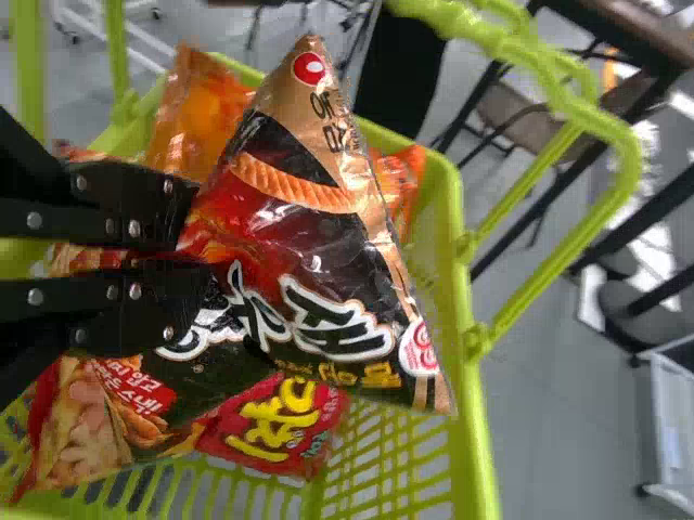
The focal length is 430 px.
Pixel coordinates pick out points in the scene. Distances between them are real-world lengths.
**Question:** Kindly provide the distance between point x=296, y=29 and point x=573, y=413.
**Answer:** 216.7 cm

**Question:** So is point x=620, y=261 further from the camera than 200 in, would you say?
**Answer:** No

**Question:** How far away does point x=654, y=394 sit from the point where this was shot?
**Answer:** 149.4 cm

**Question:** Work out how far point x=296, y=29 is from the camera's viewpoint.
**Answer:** 222.8 cm

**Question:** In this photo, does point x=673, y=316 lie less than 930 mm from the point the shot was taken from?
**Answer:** No

